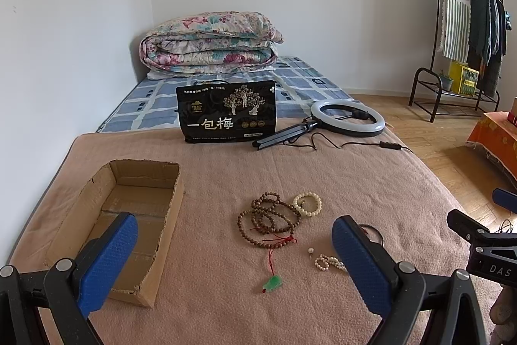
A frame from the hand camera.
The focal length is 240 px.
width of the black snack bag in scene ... 0.152 meters.
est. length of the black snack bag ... 0.238 meters.
